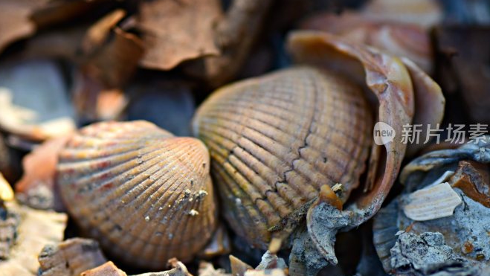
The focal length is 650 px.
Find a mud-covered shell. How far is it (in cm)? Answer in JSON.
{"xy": [283, 143], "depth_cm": 12.1}
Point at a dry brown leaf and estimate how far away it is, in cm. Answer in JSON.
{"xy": [180, 22], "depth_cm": 13.9}
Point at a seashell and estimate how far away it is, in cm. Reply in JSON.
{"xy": [385, 156], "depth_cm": 12.3}
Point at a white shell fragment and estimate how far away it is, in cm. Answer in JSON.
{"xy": [30, 100], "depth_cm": 14.7}
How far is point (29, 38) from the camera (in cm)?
14.8
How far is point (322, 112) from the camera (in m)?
0.124
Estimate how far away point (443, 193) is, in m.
0.115
